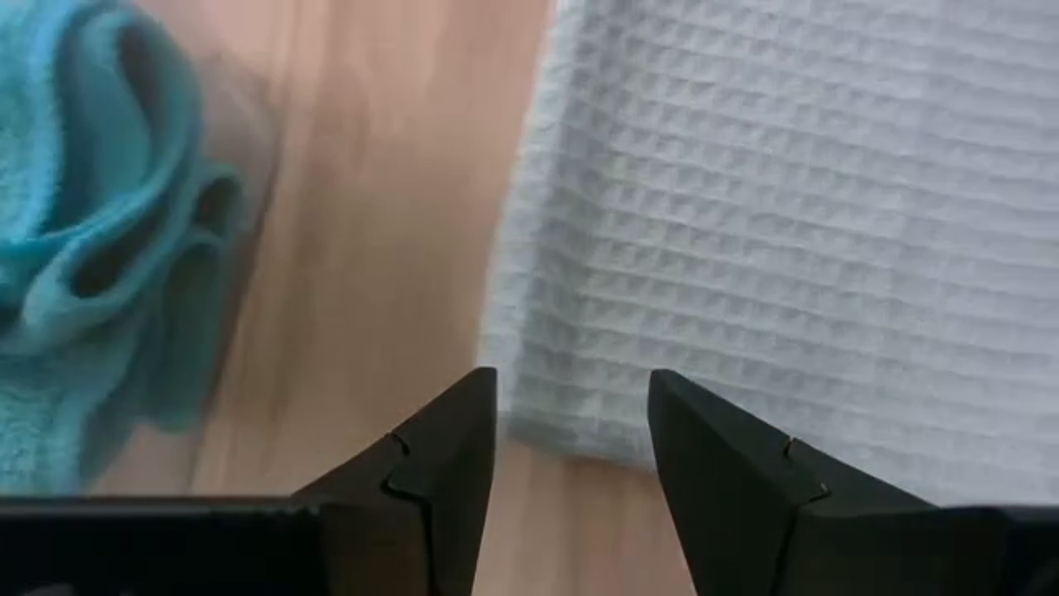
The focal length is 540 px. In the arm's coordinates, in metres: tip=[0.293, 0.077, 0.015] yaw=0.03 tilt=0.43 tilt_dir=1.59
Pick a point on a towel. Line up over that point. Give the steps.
Towel: at (119, 204)
Where the gripper would land: (572, 385)
Offset right in the image ~ -0.089 m
Offset up in the image ~ 0.038 m
Image right, in the arm's axes = (cos(yaw), sin(yaw)) = (cos(0.03), sin(0.03)) = (1.000, 0.030)
Image up, in the arm's axes = (-sin(yaw), cos(yaw)) = (-0.030, 1.000)
Move = offset right * image right + offset up * image up = -0.089 * (1.000, 0.030) + 0.038 * (-0.030, 1.000) = (-0.090, 0.035) m
Goal = tip + move = (0.293, 0.077) + (-0.090, 0.035) = (0.203, 0.112) m
Distance to move = sqrt((-0.090)**2 + 0.035**2) = 0.097 m
Lined up before the move (within 0.02 m)? 0.097 >= 0.02, so no
